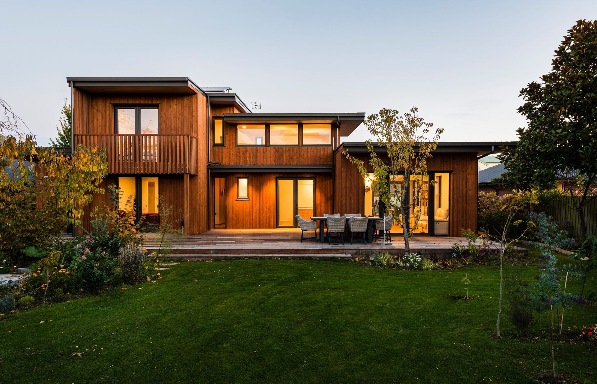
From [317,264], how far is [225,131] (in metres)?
7.98

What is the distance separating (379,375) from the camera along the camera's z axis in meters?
2.94

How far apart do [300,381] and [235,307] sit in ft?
7.08

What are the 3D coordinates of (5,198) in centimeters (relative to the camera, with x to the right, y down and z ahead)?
(-605, 14, 646)

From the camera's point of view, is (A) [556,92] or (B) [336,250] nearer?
(A) [556,92]

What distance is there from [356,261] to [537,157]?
4.63 m

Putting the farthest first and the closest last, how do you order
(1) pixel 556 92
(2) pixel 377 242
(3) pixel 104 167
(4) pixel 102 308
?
(2) pixel 377 242 → (3) pixel 104 167 → (1) pixel 556 92 → (4) pixel 102 308

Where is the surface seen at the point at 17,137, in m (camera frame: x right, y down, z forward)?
(-5.42, -1.06, 6.04)

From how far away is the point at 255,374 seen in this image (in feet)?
9.82

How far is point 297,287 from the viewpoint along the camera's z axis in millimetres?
5809

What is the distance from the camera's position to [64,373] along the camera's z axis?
2.99 metres

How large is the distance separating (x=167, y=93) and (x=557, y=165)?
1209 centimetres

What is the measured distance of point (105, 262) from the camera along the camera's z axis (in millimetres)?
5539

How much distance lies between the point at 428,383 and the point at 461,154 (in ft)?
30.6

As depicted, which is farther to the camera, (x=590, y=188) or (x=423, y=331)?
(x=590, y=188)

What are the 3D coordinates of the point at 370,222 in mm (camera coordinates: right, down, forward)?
(2173, 938, 9461)

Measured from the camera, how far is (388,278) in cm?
655

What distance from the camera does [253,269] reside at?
23.4 ft

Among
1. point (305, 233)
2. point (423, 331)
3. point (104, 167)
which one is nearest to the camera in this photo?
point (423, 331)

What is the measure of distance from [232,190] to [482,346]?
11.5 metres

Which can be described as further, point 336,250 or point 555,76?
point 336,250

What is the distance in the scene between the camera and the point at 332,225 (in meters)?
9.19

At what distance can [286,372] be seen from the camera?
9.91 ft
